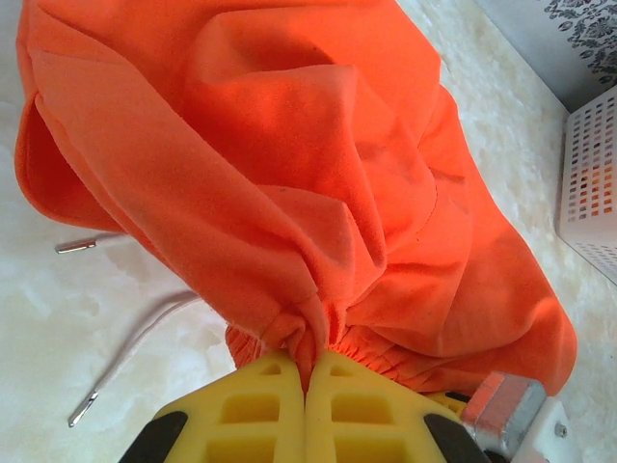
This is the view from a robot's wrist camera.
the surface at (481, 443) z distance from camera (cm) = 16.0
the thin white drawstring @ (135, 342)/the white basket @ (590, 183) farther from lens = white basket
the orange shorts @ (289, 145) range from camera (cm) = 16.6
